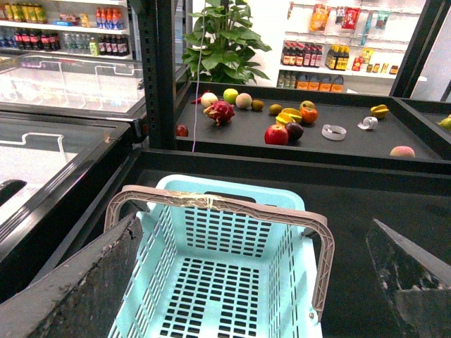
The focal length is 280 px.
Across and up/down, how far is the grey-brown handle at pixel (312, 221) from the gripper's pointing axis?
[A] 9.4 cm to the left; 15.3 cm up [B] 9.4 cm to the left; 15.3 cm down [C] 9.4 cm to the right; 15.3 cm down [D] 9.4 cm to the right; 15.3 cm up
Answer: C
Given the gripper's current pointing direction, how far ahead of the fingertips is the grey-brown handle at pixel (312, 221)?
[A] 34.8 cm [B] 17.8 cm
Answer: B
